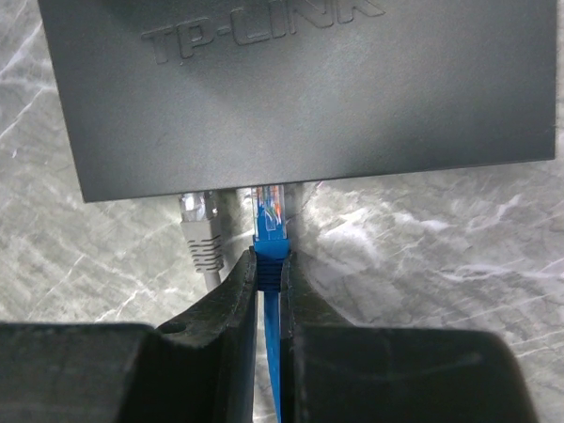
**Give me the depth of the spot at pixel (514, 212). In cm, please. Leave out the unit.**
12.3

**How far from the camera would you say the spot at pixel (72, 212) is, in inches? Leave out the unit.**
7.1

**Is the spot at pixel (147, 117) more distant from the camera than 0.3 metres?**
no

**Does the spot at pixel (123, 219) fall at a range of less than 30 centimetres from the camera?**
yes

